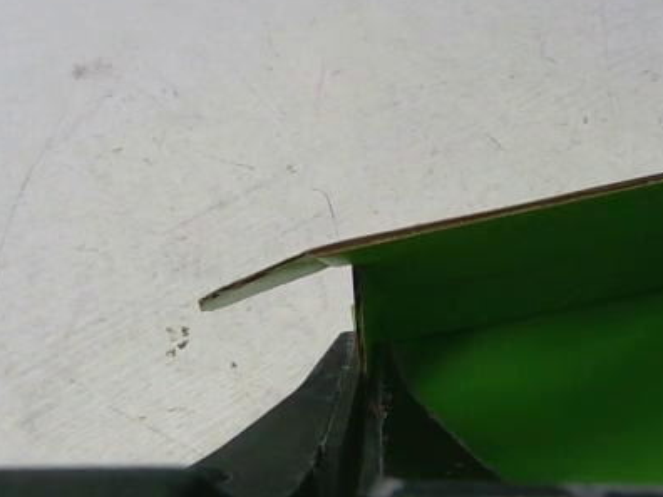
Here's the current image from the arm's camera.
Report the depth value at the point at x=558, y=181.
A. 23.1 centimetres
B. 14.0 centimetres
A.
Report the depth value at the point at x=543, y=166.
A. 47.0 centimetres
B. 23.7 centimetres
C. 33.3 centimetres
B.
Report the depth value at the point at x=439, y=4.
A. 30.9 centimetres
B. 99.3 centimetres
C. 177.9 centimetres
D. 55.4 centimetres
A.
